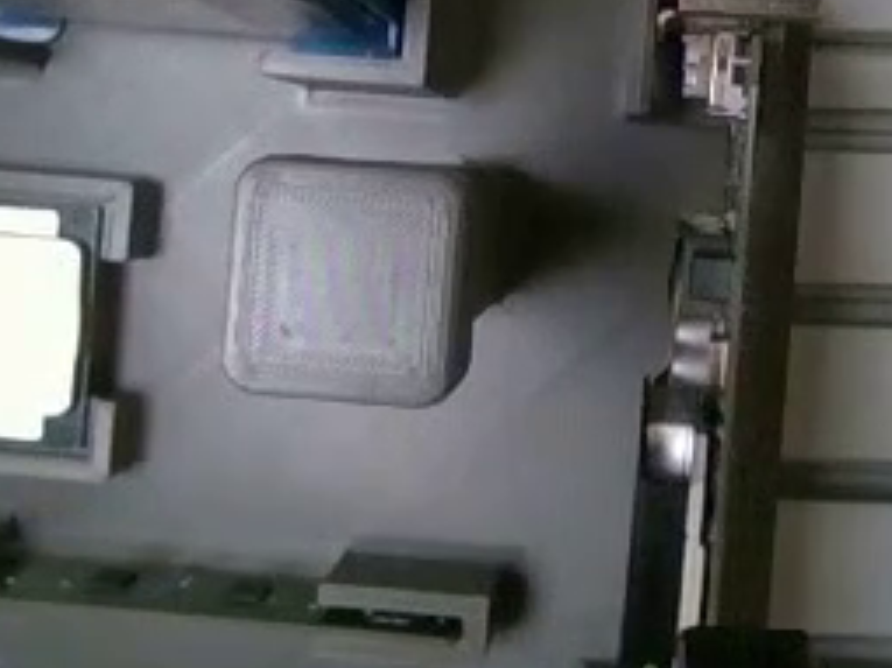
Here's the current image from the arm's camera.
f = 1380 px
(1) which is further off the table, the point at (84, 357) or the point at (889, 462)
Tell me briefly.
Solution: It's the point at (84, 357).
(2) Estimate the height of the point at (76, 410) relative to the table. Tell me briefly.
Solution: It's 2.1 cm up.
